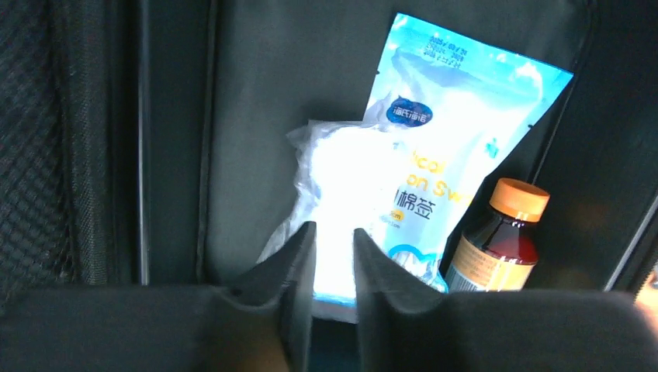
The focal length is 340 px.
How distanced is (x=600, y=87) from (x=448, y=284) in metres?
0.139

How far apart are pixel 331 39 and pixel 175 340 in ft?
0.570

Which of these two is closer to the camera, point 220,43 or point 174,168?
point 174,168

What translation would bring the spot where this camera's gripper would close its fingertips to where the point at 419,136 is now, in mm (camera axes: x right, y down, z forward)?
(47, -48, 35)

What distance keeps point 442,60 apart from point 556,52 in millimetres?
72

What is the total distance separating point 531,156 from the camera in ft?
0.683

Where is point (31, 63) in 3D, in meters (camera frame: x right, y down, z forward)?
(-0.077, -0.032, 0.084)

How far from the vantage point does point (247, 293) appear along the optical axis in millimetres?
73

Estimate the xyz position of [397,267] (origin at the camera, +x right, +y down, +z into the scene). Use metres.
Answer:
(0.018, 0.023, 0.097)

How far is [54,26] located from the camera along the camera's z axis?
0.085 m

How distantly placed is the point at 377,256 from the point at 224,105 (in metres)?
0.127

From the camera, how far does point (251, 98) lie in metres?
0.187

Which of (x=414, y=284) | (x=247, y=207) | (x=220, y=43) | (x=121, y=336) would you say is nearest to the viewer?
(x=121, y=336)

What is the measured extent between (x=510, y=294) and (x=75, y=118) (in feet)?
0.372

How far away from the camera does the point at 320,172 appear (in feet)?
0.528

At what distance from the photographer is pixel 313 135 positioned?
16.3cm

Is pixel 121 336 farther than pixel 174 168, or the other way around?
pixel 174 168

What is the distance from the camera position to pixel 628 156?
0.518ft

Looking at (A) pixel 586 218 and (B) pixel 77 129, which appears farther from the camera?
(A) pixel 586 218

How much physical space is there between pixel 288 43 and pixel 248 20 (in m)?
0.023

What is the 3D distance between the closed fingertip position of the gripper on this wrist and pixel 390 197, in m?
0.056

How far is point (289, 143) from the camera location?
0.651ft

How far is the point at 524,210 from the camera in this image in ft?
0.615

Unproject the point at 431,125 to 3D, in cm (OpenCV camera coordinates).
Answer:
(5.2, -3.5, 18.2)

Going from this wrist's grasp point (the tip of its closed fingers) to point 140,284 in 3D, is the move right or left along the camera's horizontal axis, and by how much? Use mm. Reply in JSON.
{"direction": "left", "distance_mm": 77}

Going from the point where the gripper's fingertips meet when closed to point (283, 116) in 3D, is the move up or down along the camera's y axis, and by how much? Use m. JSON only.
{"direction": "up", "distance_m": 0.060}

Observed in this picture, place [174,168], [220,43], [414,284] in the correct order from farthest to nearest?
[220,43] → [174,168] → [414,284]
